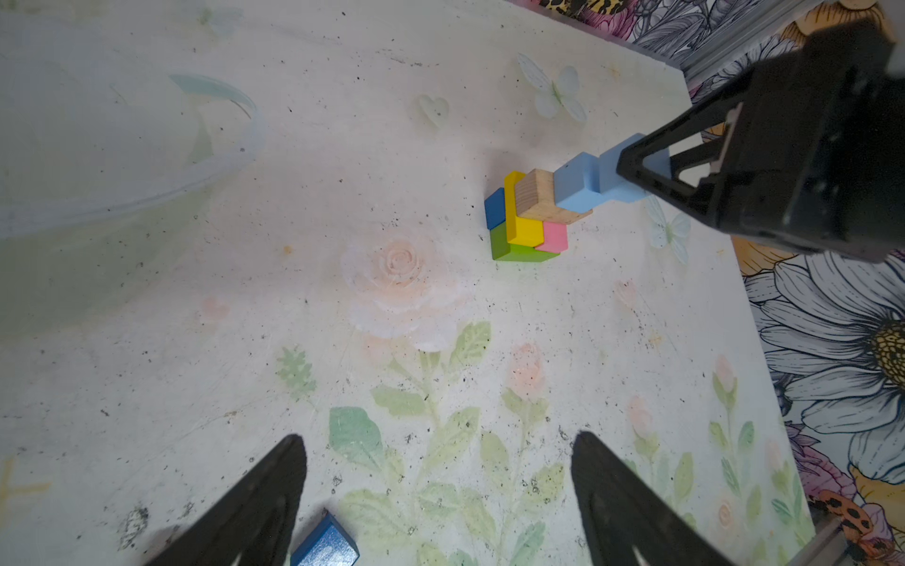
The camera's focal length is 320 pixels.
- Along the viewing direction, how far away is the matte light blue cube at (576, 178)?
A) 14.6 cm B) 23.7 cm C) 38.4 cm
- B
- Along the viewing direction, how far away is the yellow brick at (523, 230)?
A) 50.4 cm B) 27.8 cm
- B
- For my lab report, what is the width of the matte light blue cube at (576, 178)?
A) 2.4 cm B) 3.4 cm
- B
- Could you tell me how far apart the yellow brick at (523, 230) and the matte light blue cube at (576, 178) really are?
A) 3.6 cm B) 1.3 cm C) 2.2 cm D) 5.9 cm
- D
